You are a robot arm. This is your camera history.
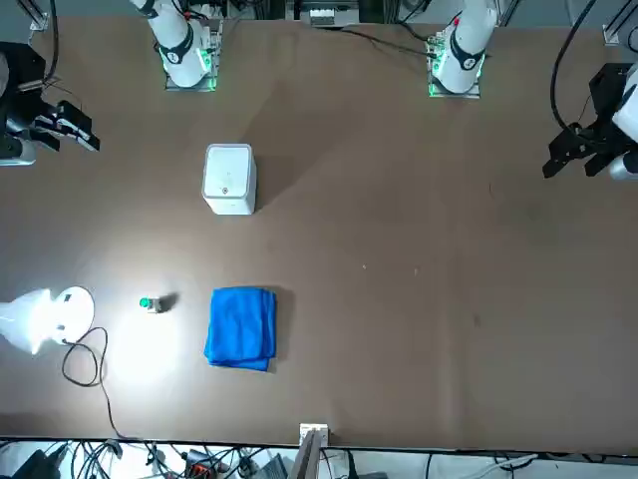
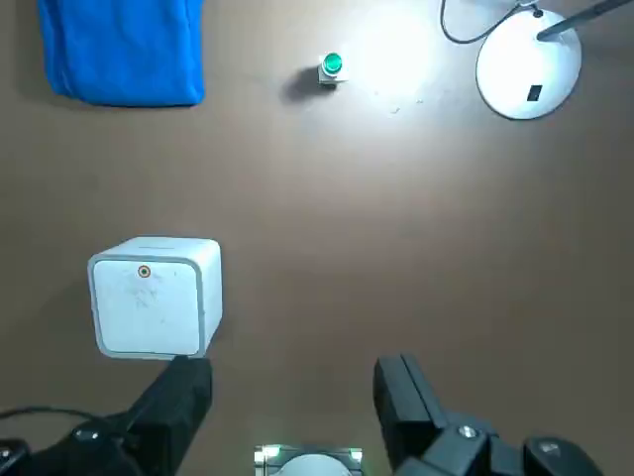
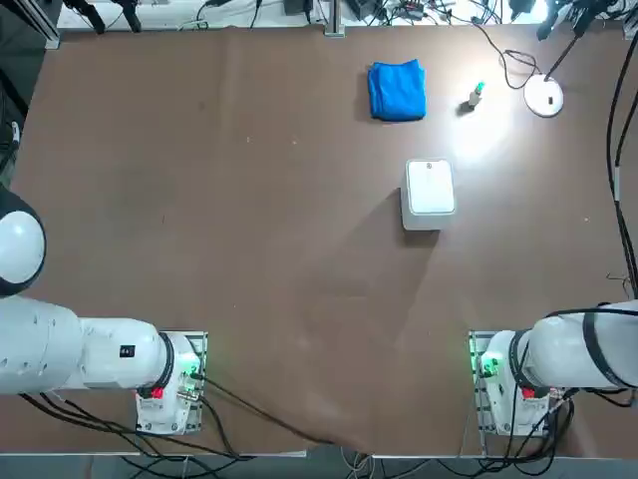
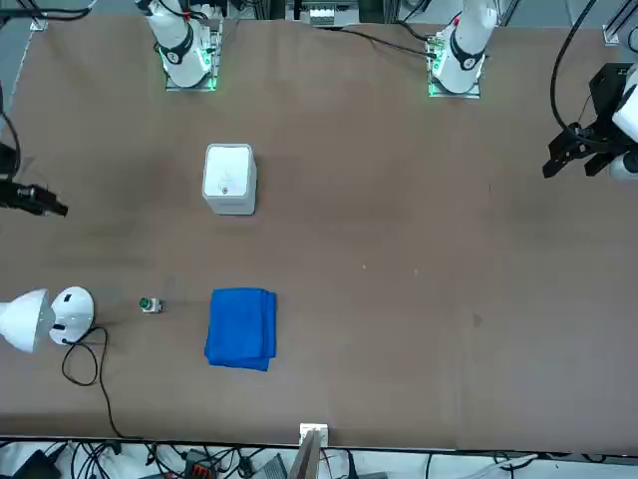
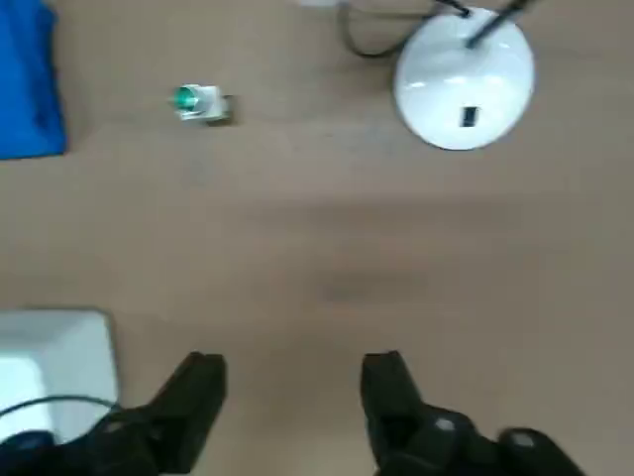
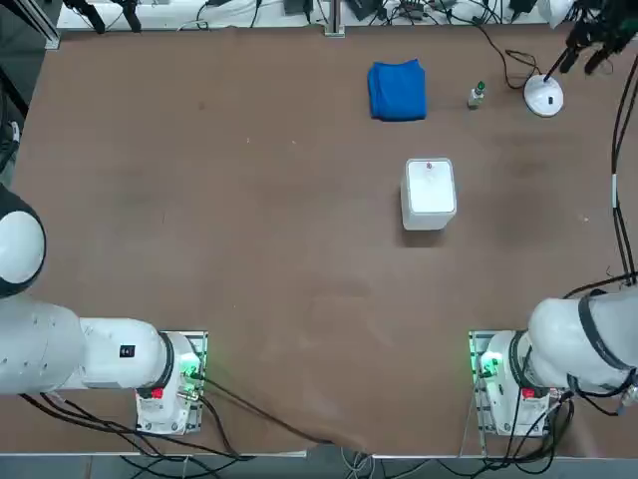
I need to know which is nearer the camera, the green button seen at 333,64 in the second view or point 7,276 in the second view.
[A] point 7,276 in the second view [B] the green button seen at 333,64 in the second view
[B] the green button seen at 333,64 in the second view
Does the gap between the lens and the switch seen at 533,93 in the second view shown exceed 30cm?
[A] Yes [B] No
[A] Yes
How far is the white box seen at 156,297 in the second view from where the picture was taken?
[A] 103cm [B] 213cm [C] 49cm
[C] 49cm
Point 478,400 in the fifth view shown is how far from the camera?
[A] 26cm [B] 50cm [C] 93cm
[B] 50cm
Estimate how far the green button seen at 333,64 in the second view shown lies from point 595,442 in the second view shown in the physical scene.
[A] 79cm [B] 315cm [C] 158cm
[A] 79cm
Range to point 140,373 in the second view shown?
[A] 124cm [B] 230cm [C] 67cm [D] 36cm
[C] 67cm
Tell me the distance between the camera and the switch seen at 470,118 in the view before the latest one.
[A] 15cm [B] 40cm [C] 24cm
[B] 40cm
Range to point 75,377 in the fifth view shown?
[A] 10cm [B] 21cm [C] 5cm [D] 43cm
[D] 43cm
